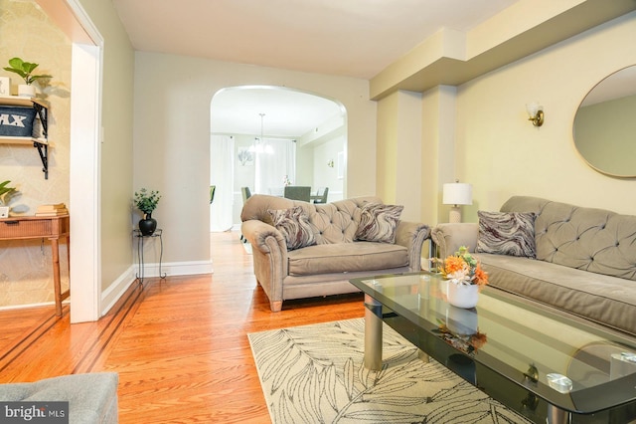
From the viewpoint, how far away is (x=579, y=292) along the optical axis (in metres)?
1.73

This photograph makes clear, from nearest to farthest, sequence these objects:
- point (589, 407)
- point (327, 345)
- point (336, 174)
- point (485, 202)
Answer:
point (589, 407) → point (327, 345) → point (485, 202) → point (336, 174)

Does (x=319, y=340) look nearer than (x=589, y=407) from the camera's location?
No

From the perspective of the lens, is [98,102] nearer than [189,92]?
Yes

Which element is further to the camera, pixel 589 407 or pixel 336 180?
pixel 336 180

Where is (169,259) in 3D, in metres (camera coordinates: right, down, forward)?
(-1.75, 0.55, 3.66)

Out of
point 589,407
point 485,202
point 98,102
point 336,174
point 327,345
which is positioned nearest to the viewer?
point 589,407

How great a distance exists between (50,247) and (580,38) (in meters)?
4.76

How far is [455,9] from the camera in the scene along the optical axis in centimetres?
276

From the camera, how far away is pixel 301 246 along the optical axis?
2826 millimetres

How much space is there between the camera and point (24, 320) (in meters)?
2.27

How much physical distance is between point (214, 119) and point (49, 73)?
15.0ft

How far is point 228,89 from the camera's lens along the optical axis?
3.90m

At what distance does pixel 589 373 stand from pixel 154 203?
3.57 meters

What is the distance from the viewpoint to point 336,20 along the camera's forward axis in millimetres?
2938

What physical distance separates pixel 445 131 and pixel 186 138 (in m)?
3.17

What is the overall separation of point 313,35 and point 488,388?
330 centimetres

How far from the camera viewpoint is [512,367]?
952mm

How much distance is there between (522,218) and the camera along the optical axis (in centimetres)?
265

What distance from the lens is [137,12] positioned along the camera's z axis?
2826 mm

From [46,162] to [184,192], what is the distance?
1.35 metres

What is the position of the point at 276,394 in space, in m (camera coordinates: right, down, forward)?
(-0.19, 0.86, 1.46)

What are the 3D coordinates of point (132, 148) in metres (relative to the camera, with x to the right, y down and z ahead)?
(-2.07, -0.71, 3.48)
